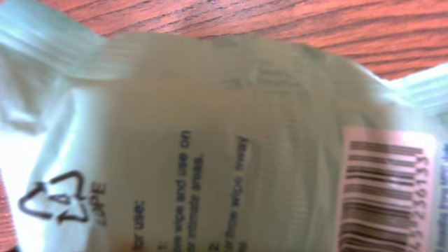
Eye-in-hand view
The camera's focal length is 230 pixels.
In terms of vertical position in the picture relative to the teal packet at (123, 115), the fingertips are further down.
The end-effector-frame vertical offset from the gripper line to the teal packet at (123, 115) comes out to 4.4 cm up.
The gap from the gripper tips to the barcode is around 6.3 cm.
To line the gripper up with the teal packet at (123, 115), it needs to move 3.1 cm left.
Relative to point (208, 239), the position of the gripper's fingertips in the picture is higher.
